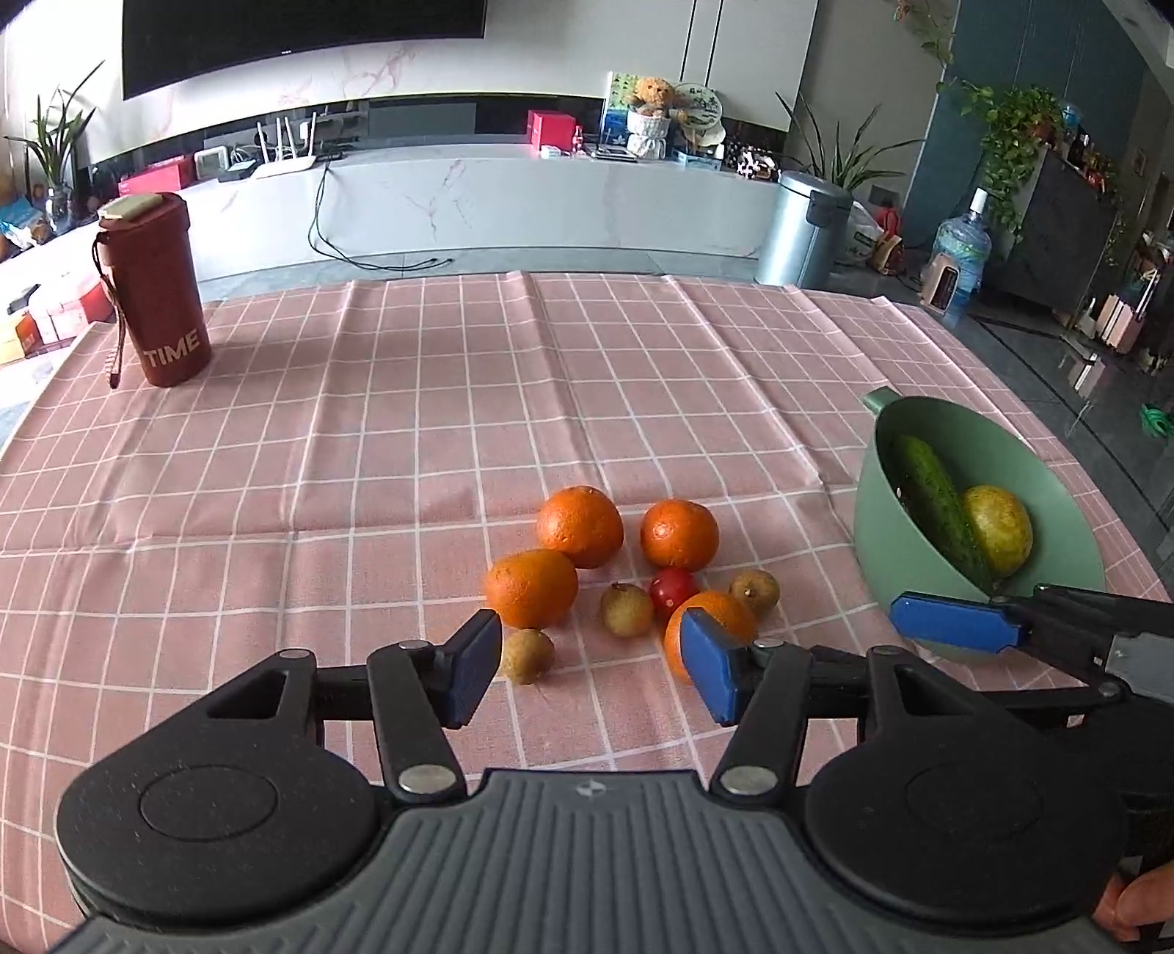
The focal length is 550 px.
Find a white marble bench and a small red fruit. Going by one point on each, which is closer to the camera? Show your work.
White marble bench: at (514, 191), depth ≈ 150.3 cm
Small red fruit: at (673, 585), depth ≈ 27.1 cm
Comparison: 27.1 < 150.3
Closer to the camera: small red fruit
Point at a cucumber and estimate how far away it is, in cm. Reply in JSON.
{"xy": [936, 496], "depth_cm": 30.5}
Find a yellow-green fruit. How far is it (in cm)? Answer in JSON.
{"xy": [996, 530], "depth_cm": 29.3}
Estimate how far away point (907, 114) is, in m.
1.705
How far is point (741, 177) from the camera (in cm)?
163.5
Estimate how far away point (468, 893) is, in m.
0.041
